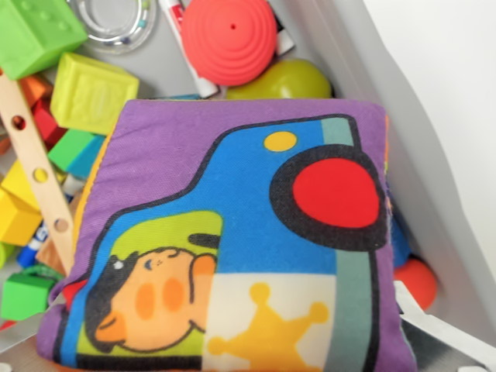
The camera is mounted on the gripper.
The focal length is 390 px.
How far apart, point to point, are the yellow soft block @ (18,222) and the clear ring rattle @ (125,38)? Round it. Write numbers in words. eight inches
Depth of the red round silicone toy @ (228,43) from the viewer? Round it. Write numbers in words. twelve inches
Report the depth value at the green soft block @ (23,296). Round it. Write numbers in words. sixteen inches
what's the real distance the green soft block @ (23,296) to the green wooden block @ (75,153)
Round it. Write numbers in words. seven inches
